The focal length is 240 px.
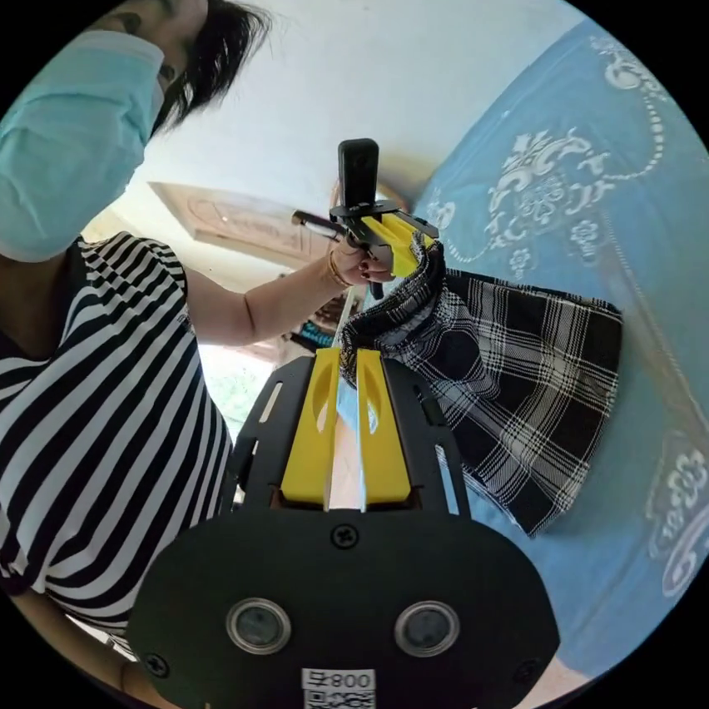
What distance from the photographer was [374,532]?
4.5cm

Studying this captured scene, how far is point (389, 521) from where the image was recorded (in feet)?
0.156

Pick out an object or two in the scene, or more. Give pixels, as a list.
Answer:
- cloth (574, 166)
- pants (518, 384)

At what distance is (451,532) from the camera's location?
0.145 feet

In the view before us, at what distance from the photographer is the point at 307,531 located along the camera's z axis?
4.4cm

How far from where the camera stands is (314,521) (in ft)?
0.153

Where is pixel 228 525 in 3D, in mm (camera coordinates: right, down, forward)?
(-30, 41, 42)

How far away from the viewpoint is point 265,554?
3.8cm

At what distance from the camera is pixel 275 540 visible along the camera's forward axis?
41 mm

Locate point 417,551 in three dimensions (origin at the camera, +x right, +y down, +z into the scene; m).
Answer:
(0.015, 0.044, 0.041)

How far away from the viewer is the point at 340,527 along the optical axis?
0.046m
